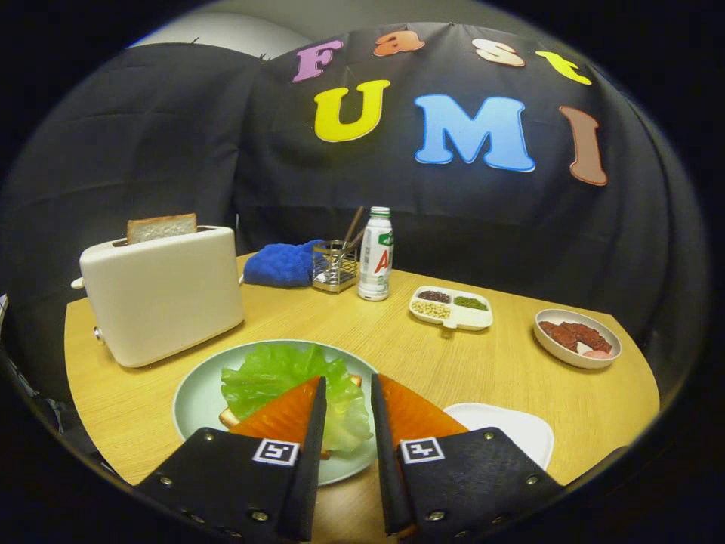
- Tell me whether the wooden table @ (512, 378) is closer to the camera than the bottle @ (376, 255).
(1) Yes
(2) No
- (1) Yes
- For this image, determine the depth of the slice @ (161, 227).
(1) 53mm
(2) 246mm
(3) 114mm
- (2) 246mm
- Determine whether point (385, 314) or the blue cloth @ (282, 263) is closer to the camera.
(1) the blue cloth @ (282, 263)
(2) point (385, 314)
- (2) point (385, 314)
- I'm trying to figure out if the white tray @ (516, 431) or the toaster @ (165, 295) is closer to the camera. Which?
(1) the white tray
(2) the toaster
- (1) the white tray
